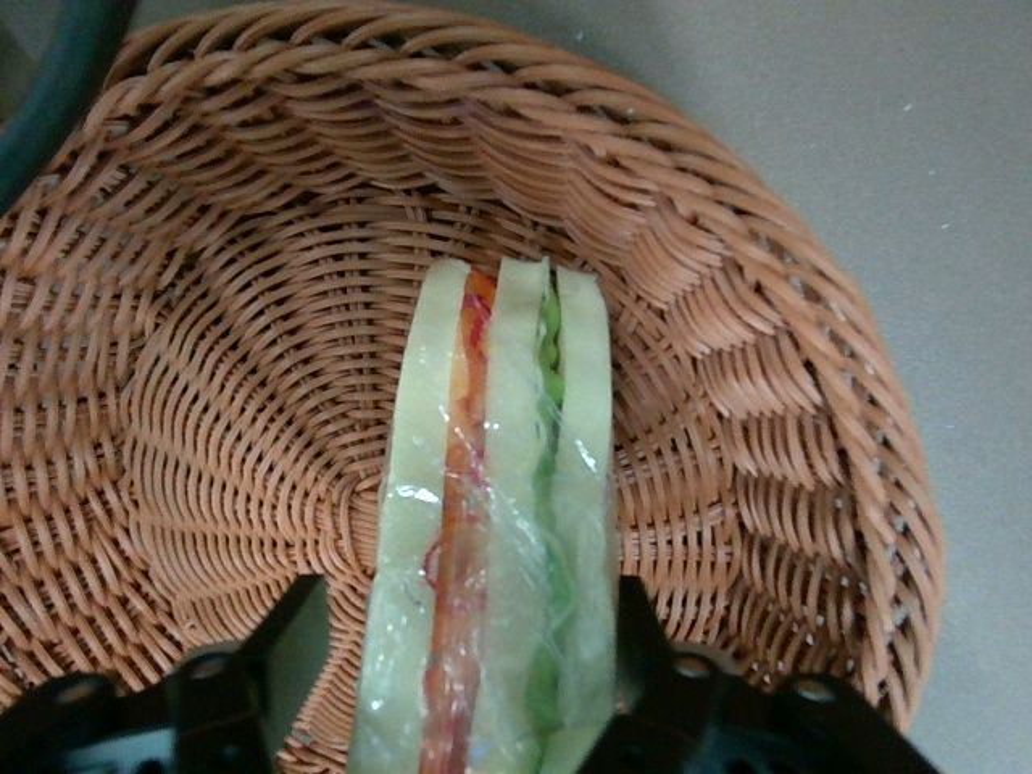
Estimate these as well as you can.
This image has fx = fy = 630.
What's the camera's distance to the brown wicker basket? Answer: Around 20.1 centimetres.
